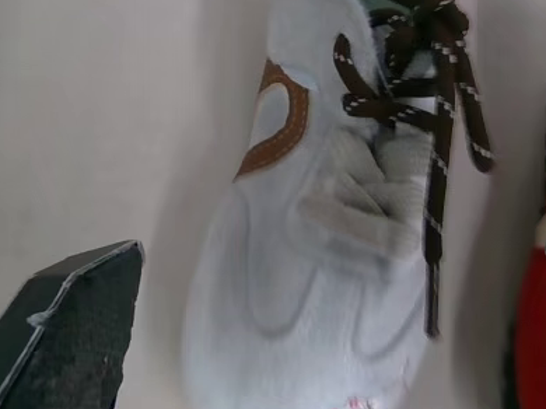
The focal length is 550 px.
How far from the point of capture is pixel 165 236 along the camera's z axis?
169 mm

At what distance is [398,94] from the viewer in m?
0.15

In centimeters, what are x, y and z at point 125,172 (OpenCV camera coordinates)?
(-4.7, -1.0, 17.6)

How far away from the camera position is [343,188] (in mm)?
149

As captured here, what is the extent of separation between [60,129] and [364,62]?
0.327 feet

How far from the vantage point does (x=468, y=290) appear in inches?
6.99

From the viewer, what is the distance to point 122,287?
0.09m

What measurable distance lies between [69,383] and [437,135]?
4.23 inches

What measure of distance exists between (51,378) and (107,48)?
0.14m

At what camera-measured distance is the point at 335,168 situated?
15.2cm

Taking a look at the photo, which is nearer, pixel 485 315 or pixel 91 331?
pixel 91 331

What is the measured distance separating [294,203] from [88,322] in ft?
0.27

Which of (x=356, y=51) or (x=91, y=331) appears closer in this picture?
(x=91, y=331)

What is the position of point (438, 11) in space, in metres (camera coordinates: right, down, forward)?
(0.045, -0.052, 0.146)

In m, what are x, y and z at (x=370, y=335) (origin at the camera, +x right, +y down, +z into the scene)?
(0.026, 0.035, 0.145)

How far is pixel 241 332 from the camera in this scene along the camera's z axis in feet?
0.49

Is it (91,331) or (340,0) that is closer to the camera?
(91,331)

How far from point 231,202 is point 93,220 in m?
0.04

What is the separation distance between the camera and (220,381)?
0.15m

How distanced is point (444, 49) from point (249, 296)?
0.281 ft

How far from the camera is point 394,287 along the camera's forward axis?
14.4 centimetres
